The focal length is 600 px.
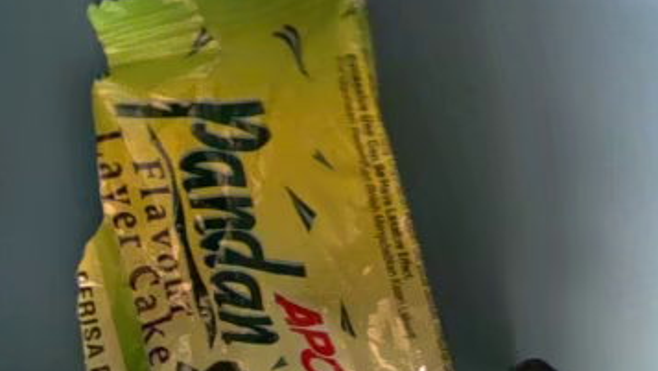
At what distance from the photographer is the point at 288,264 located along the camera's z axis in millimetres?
93

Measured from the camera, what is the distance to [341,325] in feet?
0.30

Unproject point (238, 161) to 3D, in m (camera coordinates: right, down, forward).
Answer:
(-0.014, -0.004, 0.095)

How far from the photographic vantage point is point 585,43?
99 mm

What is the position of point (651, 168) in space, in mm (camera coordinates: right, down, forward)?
(55, -3, 98)

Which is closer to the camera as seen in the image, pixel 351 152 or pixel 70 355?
pixel 351 152

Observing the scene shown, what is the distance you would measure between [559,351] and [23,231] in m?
0.10

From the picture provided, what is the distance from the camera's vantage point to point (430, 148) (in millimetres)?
103

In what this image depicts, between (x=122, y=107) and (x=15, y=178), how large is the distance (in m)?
0.03

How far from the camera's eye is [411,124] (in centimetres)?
10.3

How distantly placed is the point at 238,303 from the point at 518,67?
0.200 feet

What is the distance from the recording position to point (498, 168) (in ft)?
0.34

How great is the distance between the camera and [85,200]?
4.35 inches

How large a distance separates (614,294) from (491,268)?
2.2 centimetres

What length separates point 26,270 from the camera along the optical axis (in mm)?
113

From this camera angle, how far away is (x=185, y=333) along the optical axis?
0.10m

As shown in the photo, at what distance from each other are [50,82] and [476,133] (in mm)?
76

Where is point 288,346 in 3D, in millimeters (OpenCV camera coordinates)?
(-6, 25, 94)

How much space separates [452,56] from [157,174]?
0.05m
